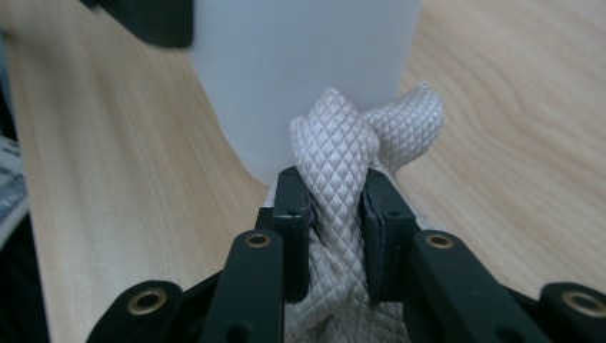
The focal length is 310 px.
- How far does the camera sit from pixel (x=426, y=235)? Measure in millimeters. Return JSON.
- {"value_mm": 68}
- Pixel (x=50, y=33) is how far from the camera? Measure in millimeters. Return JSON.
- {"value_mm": 234}
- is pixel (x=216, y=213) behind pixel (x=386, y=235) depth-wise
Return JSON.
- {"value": true}
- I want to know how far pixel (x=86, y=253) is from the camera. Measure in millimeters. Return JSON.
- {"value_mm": 150}
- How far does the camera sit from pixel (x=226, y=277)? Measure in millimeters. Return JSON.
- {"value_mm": 56}
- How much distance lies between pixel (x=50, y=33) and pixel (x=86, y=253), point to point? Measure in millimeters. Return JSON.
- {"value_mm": 188}
